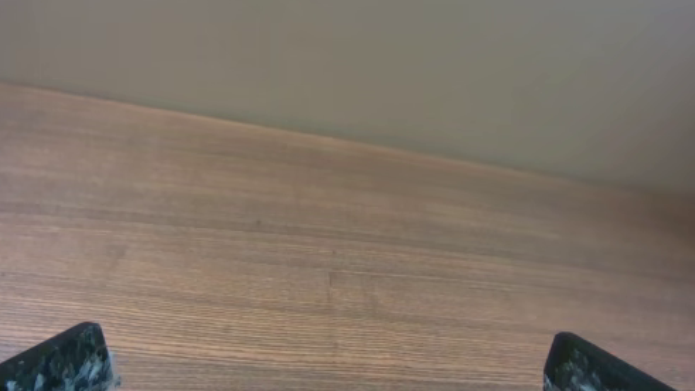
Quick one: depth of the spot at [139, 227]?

37.7cm

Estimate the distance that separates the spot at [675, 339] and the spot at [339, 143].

41.8cm

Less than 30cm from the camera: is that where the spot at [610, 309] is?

No

